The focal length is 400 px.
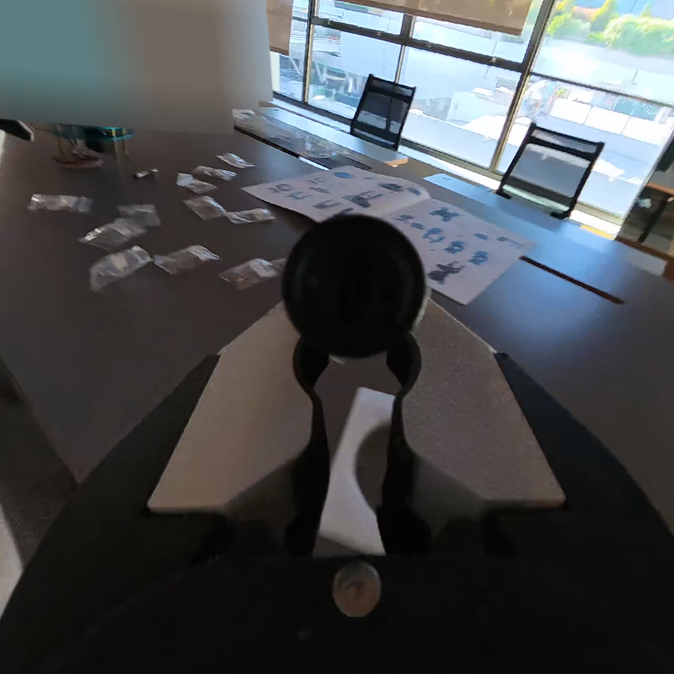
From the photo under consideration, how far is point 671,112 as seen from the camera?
2556 millimetres

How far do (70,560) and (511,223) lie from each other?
2.560 feet

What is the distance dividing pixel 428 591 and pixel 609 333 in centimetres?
52.3

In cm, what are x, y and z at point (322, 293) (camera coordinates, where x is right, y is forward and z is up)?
(-0.2, 6.7, 0.8)

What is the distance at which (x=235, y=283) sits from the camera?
0.443 m

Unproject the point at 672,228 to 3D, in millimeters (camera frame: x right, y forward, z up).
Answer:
(2093, 2325, 688)

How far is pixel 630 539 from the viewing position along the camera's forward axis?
0.192 ft

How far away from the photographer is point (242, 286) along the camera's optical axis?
44.2cm

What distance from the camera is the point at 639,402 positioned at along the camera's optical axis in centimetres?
38.2

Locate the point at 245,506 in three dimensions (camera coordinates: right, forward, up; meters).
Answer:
(-0.014, 0.067, -0.026)

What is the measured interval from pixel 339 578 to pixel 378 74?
184.56 inches

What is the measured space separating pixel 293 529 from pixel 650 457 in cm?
29.9

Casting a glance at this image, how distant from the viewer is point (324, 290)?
67 millimetres

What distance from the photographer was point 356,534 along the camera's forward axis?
24.8 cm

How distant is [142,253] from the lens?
0.435 m

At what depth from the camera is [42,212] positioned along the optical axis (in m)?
0.510

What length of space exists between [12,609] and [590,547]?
7.8 centimetres

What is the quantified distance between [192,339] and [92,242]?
8.28 inches
